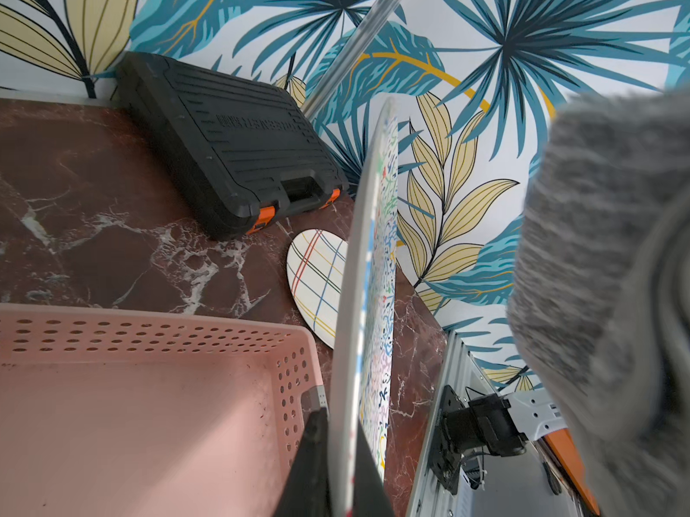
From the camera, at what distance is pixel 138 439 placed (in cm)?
25.5

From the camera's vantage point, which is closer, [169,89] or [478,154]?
[169,89]

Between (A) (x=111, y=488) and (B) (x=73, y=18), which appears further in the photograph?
(B) (x=73, y=18)

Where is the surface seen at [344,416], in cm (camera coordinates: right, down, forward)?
(0.0, 3.3, 6.5)

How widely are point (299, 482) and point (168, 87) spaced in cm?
49.1

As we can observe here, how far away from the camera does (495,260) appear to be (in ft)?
2.464

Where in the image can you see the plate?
[368,286]

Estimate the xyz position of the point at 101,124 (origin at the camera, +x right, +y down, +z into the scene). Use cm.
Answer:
(-33.6, -17.2, 38.1)

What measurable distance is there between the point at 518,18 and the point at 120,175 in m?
0.770

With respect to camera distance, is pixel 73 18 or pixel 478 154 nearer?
pixel 73 18

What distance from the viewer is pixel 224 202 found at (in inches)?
14.89

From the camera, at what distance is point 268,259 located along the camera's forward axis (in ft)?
1.581

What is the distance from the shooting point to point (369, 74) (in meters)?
0.755

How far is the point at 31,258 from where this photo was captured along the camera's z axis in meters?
0.264

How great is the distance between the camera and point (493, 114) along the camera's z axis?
26.11 inches

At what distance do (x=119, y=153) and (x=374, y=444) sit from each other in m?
0.457

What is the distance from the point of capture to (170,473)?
260 mm

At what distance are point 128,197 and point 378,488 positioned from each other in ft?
1.413
